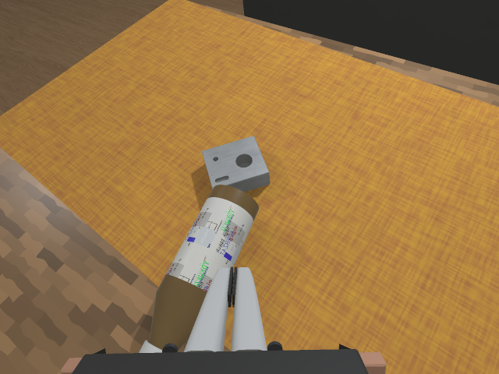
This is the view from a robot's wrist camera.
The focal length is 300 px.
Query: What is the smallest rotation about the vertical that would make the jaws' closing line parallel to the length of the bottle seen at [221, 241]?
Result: 66 deg
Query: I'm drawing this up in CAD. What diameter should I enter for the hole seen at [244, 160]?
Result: 1.9cm
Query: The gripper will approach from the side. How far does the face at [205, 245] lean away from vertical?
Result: 83 deg
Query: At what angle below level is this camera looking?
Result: 58 deg
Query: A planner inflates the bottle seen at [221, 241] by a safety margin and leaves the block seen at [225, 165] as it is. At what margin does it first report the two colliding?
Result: 0.5cm
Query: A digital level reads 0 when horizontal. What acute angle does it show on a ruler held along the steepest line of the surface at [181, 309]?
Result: 30 deg
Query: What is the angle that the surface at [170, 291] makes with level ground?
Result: 15 deg
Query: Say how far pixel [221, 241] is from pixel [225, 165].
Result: 10.2cm
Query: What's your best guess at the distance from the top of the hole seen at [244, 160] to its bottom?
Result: 1.7cm
